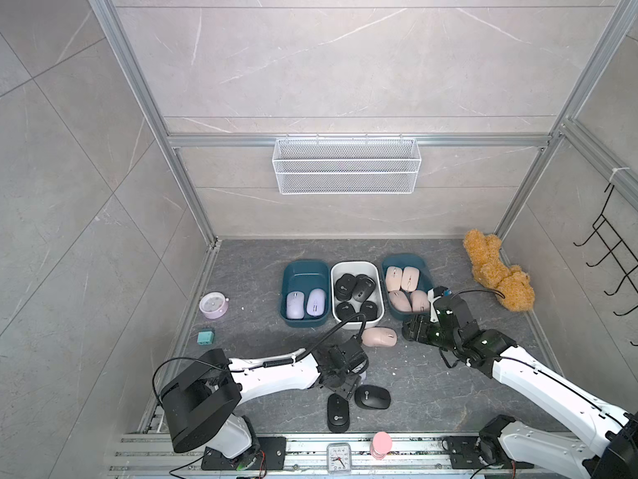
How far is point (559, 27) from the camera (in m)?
0.735
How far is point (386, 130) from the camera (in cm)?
93.2
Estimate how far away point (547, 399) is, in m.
0.481
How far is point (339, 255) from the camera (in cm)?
117.4
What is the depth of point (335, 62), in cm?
78.2
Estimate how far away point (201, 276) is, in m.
1.172
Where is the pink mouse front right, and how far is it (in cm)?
(397, 298), 100.4 cm
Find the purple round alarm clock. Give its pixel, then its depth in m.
(214, 305), 1.004 m
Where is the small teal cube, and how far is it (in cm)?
(203, 338), 93.5 cm
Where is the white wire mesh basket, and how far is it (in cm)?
(303, 169), 90.2 cm
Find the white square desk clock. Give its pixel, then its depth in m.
(339, 456), 0.733 m
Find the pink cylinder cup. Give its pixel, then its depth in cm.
(381, 443), 68.9 cm
